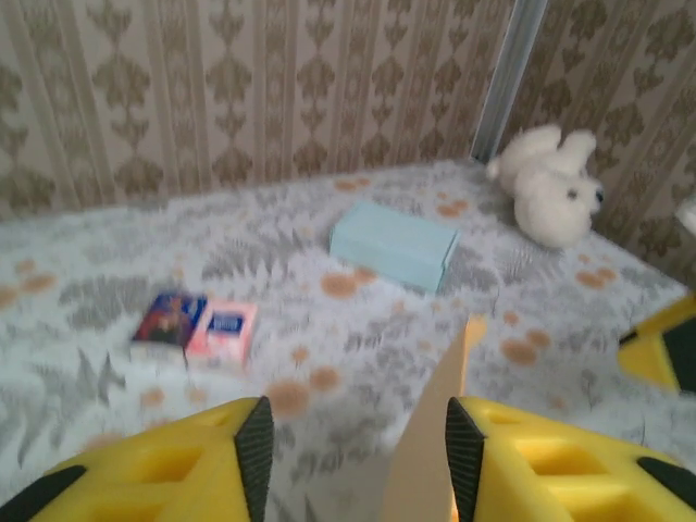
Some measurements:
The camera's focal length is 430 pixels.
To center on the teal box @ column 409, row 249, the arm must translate right.
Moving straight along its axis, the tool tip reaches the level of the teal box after 414 mm.
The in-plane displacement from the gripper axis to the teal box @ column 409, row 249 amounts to 69 mm right and 146 mm down.
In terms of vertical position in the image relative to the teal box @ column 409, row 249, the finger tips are further down.
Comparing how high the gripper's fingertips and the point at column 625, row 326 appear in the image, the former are lower.
